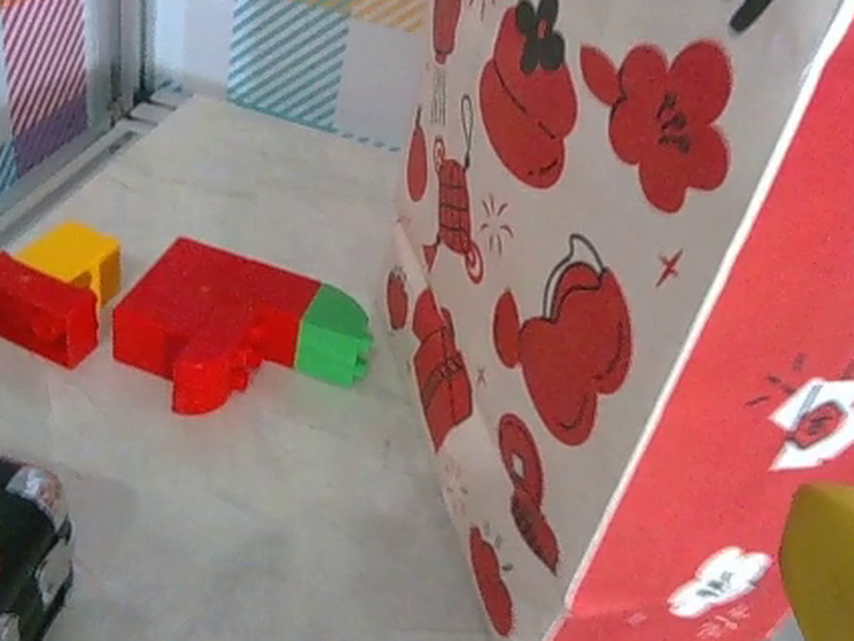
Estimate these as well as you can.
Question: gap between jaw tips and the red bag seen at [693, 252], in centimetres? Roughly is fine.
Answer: 11

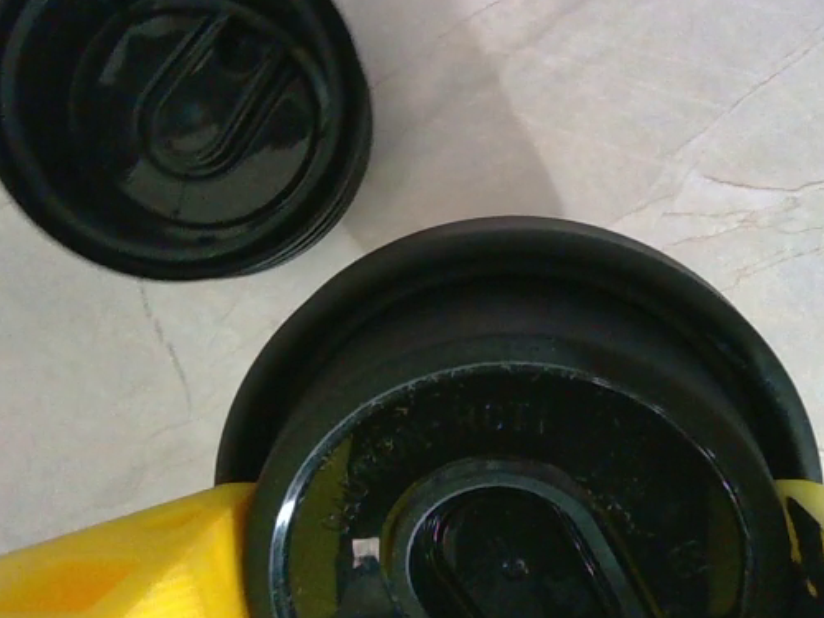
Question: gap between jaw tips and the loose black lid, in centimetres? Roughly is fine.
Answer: 15

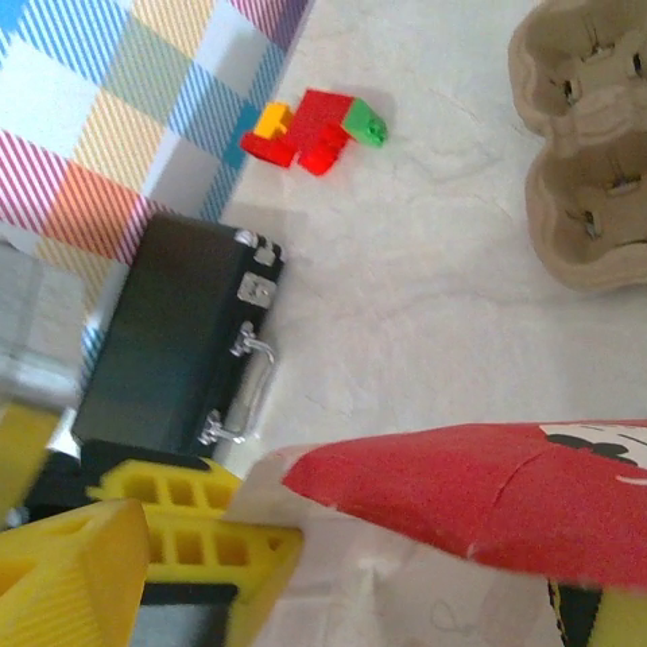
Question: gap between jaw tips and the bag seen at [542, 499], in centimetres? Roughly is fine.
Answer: 3

